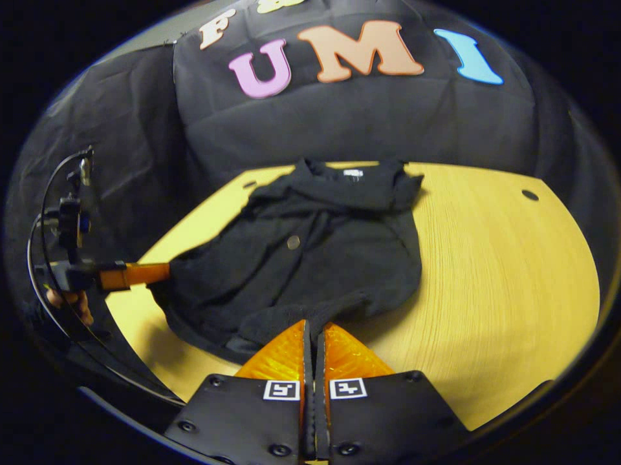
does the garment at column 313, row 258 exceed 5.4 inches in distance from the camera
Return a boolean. true
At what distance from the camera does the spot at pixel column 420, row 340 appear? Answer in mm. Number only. 191
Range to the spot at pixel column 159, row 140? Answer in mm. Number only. 748
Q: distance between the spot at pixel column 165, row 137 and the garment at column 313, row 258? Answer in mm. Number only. 1015
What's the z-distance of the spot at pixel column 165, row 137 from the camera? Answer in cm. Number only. 76.0
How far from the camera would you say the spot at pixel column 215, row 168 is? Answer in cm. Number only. 91.6
